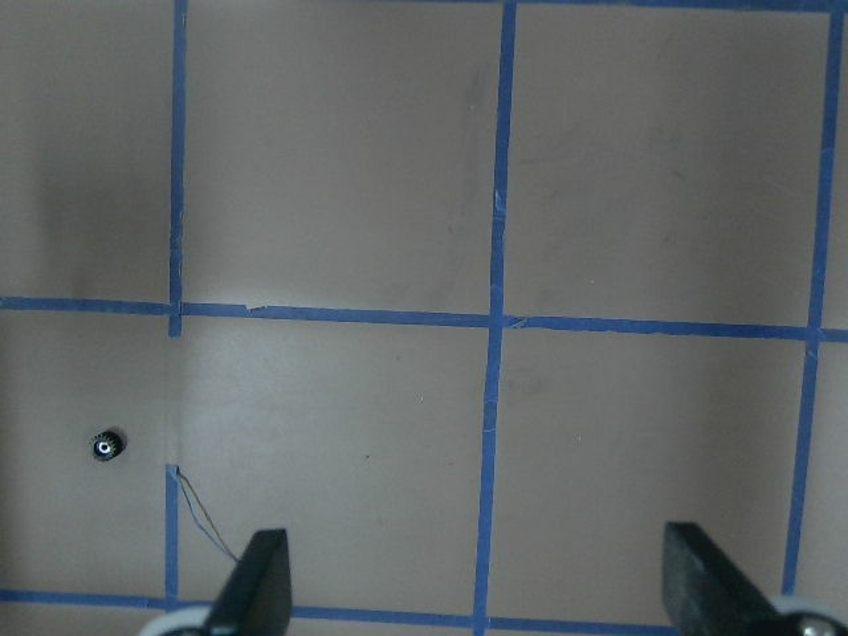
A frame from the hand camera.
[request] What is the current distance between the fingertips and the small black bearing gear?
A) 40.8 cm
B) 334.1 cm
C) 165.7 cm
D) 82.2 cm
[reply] A
